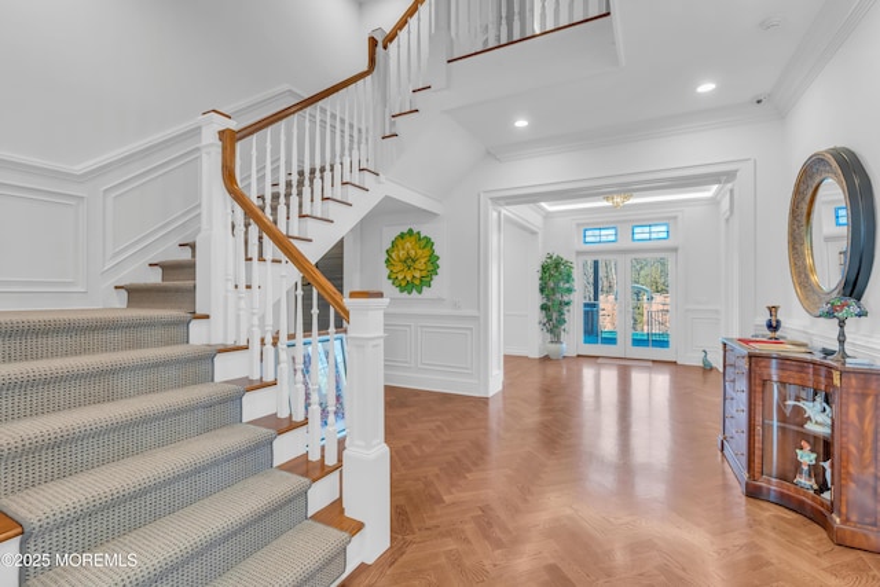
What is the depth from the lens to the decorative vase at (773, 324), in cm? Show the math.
Edges: (773, 305), (773, 339)
Actual size parallel to the image plane ≈ 25.6 cm
Size in the image = 339 - 305 = 34 px
Focal length ≈ 400 px
Distance = focal length * actual size / size in the image = 400 * 25.6 / 34 = 301.2 cm
